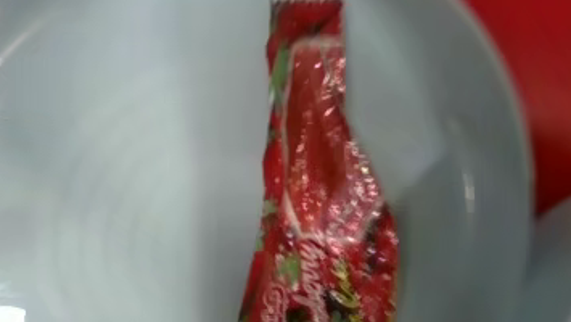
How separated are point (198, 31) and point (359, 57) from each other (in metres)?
0.05

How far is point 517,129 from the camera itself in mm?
158

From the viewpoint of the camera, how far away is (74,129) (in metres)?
0.14

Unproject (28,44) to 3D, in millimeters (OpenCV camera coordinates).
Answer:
(-65, -30, 132)

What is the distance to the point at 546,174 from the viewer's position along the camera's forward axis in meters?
0.19

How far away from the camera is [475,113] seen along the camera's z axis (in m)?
0.16

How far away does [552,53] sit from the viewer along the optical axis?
18.3 cm

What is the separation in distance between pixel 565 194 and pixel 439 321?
7.0 centimetres

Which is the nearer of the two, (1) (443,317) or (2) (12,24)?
(2) (12,24)

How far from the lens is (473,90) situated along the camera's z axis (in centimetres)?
15.8

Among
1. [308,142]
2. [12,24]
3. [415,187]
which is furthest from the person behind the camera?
[415,187]

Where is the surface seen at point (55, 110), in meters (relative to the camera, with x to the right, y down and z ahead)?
(-0.062, -0.014, 0.140)

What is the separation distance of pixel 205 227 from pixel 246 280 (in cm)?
2.1

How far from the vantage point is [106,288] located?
0.509 ft

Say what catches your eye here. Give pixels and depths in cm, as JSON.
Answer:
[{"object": "pale blue plate", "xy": [78, 227], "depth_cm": 14.9}, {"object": "red wrapper", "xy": [309, 227], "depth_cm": 14.9}]

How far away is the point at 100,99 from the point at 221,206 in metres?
0.05

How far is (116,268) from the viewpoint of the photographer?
0.15m

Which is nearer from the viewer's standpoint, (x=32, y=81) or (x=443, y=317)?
(x=32, y=81)
